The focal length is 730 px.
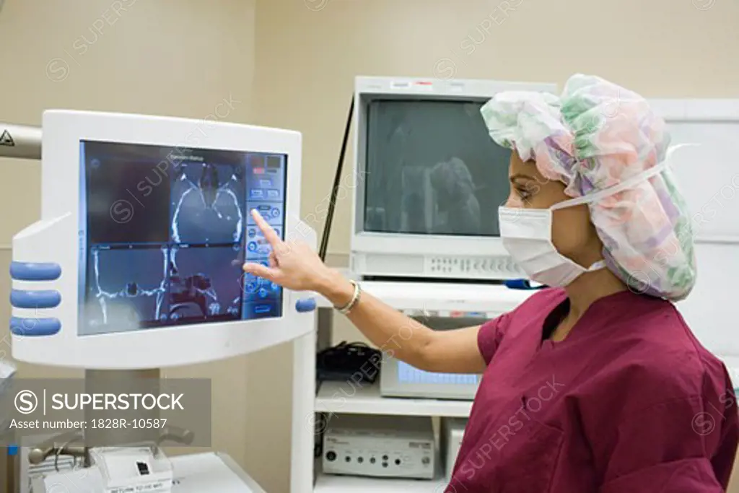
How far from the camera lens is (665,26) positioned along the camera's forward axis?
229 centimetres

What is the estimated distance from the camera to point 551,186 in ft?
3.82

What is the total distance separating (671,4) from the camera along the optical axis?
7.48 ft

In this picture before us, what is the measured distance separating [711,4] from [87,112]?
6.47 feet

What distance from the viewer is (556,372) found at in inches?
45.5

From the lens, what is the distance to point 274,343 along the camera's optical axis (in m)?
1.43

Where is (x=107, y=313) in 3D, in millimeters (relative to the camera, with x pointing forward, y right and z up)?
(1183, -427, -109)

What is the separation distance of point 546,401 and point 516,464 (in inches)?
4.4

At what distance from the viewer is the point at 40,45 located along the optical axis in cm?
190

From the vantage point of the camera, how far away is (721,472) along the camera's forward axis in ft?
3.78

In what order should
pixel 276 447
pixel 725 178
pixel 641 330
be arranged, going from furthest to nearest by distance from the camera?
pixel 276 447
pixel 725 178
pixel 641 330

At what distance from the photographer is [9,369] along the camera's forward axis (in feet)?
4.82

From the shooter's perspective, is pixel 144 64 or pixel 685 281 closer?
pixel 685 281

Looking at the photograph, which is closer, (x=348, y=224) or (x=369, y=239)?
(x=369, y=239)

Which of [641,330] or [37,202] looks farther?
[37,202]

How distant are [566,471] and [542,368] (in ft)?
0.57

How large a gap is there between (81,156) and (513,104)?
27.3 inches

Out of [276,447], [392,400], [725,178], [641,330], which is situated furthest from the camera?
[276,447]

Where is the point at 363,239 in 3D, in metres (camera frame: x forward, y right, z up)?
(1.85, -0.02, 0.02)

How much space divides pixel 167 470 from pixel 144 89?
123cm

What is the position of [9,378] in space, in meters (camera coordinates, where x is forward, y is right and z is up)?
(1.45, -0.72, -0.26)

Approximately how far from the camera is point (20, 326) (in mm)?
1096

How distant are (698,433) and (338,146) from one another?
161cm
